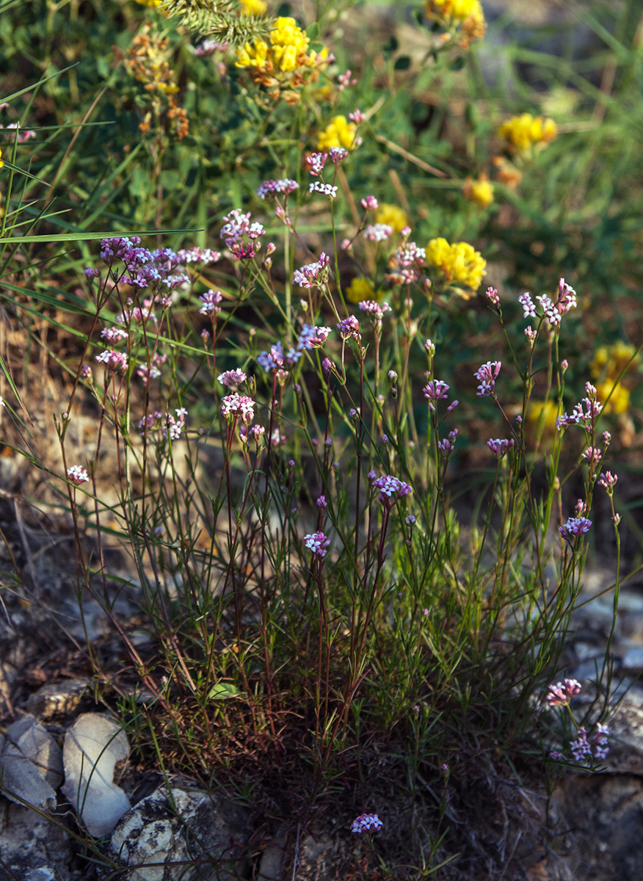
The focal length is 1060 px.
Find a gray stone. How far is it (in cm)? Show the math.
Pixel: (95, 771)
Edge pixels: (92, 713), (98, 837)
Apparent size = √((98 - 92)² + (837 - 713)²) = 124 px
Real size ≈ 5.8 cm
Distance from the camera = focal length · real size / apparent size = 1060 · 5.8 / 124 = 49.6 cm
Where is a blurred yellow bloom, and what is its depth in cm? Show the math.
Pixel: (280, 50)
Edge pixels: (237, 56), (325, 49)
Apparent size = √((325 - 237)² + (56 - 49)²) = 88 px
Real size ≈ 4.7 cm
Distance from the camera = focal length · real size / apparent size = 1060 · 4.7 / 88 = 56.6 cm
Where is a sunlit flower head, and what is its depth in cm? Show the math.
Pixel: (457, 263)
Edge pixels: (430, 241), (480, 283)
Apparent size = √((480 - 430)² + (283 - 241)²) = 65 px
Real size ≈ 3.6 cm
Distance from the camera = focal length · real size / apparent size = 1060 · 3.6 / 65 = 58.7 cm
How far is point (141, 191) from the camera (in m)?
0.62
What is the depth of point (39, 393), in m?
0.64
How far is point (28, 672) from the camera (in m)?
0.55
